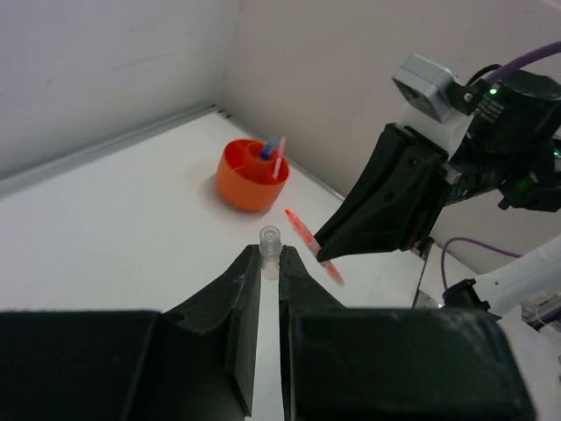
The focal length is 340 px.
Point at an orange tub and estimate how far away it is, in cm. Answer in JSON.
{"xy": [250, 176], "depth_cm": 71.3}
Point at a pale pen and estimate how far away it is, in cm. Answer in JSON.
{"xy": [269, 238], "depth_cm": 13.3}
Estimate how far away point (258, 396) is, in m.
0.50
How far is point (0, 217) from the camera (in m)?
0.53
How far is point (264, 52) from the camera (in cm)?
90.0
